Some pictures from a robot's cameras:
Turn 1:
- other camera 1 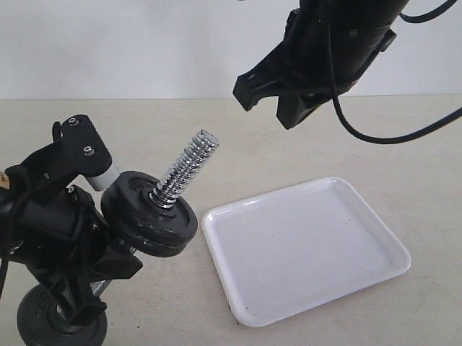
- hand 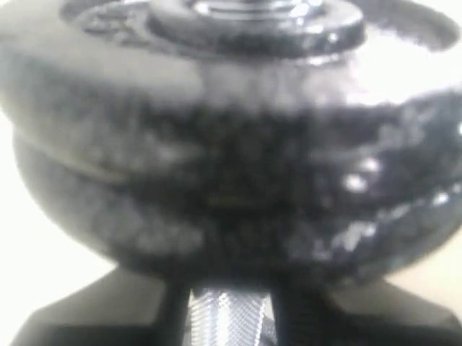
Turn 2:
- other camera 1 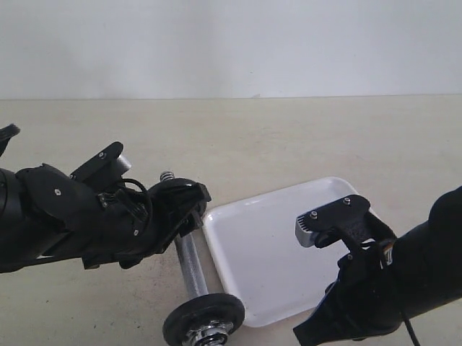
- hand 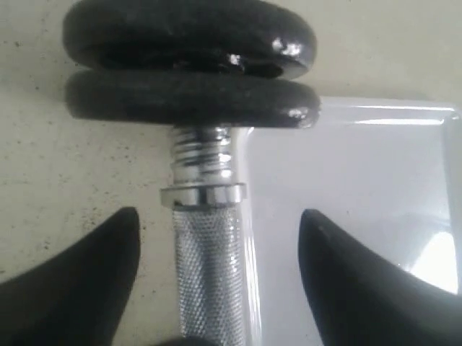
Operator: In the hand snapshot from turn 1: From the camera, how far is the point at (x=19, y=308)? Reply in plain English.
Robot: 245 mm or so.
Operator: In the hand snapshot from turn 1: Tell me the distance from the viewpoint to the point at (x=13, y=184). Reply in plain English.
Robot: Estimated at 268 mm.
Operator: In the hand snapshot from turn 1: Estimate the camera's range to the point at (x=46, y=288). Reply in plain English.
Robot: Roughly 248 mm.
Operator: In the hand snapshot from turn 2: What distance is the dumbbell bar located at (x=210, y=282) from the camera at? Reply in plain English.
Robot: 111 mm or so.
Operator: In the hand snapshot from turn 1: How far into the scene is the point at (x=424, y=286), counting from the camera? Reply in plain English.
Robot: The depth is 255 mm.
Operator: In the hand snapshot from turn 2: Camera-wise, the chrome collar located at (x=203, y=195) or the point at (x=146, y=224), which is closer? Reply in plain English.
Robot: The chrome collar located at (x=203, y=195) is nearer the lens.
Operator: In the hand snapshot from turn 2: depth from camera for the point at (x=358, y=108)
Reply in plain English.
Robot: That's 266 mm.
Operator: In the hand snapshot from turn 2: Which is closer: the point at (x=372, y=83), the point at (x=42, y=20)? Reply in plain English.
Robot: The point at (x=42, y=20).
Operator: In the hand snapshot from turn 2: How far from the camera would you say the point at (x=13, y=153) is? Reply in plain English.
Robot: Close to 147 mm.
